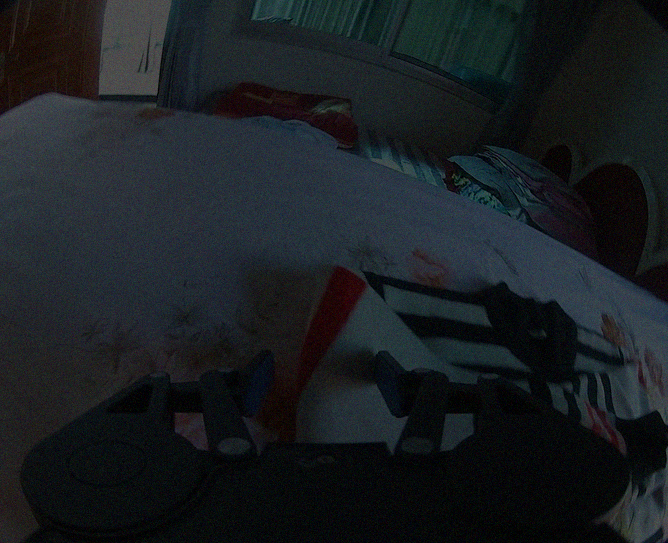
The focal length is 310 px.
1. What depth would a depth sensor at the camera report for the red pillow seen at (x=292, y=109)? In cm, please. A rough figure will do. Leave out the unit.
120
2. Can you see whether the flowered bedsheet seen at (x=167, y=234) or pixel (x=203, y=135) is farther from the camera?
pixel (x=203, y=135)
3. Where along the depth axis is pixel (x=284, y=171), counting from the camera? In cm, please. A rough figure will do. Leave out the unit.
33
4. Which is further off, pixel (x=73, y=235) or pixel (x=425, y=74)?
pixel (x=425, y=74)
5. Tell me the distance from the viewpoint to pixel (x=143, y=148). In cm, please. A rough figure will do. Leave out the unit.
29
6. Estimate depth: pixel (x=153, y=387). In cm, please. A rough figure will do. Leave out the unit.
8
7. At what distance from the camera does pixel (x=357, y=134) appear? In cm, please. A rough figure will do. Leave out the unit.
124
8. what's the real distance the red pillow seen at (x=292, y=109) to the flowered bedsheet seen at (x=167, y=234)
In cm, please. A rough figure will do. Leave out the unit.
122
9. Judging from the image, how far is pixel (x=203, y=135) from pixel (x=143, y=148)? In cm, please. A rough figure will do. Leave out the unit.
8
